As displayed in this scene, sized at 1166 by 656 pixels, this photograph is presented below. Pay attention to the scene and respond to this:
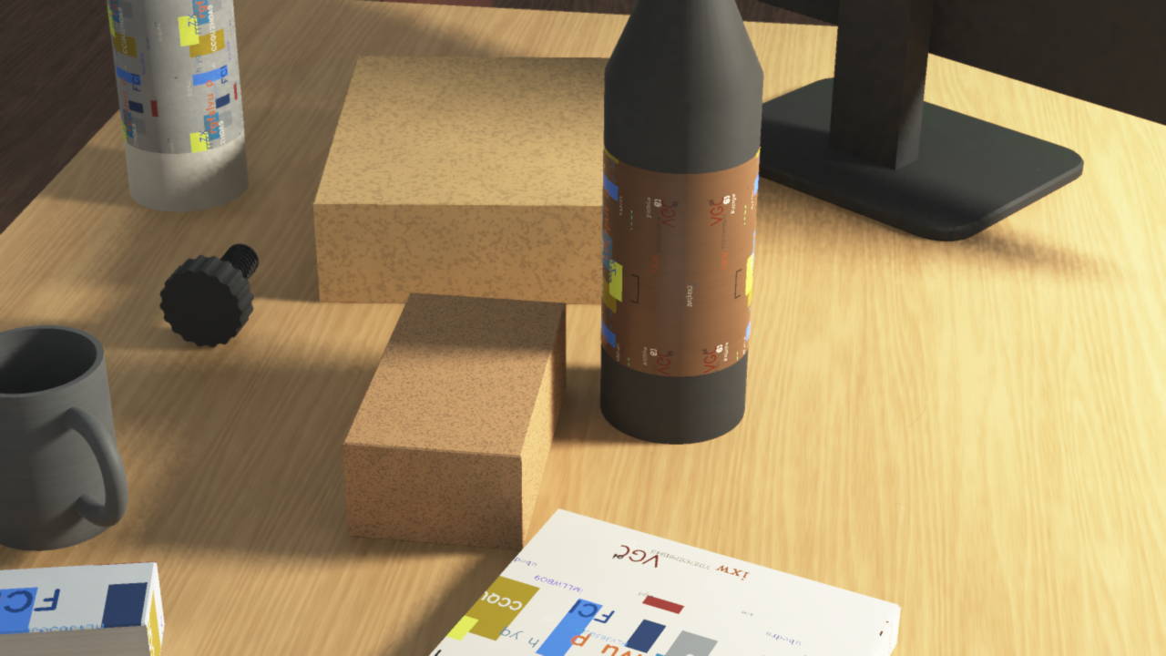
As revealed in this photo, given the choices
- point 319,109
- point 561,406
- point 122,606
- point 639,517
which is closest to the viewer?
point 122,606

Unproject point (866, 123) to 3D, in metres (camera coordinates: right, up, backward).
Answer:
(0.186, 0.134, -1.229)

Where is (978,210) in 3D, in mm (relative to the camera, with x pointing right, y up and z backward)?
(248, 74, -1174)

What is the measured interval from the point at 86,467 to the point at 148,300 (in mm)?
239

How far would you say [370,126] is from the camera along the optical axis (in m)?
1.147

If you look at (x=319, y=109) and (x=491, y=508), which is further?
(x=319, y=109)

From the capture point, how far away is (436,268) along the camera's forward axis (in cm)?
107.0

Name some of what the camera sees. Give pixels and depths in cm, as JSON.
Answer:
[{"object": "bolt", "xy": [210, 296], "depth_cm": 101.9}, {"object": "mug", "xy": [56, 440], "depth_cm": 84.3}]

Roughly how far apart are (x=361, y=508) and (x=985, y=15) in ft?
1.769

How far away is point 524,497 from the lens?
0.862 meters

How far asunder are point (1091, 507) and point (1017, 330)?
177 mm

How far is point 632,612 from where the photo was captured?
0.797 metres

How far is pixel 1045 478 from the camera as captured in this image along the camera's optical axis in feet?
3.038

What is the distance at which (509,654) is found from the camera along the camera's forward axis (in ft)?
2.533

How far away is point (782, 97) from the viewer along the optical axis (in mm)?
1337

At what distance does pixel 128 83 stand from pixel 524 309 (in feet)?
1.124

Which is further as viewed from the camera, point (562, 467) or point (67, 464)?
point (562, 467)

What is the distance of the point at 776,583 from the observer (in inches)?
32.12
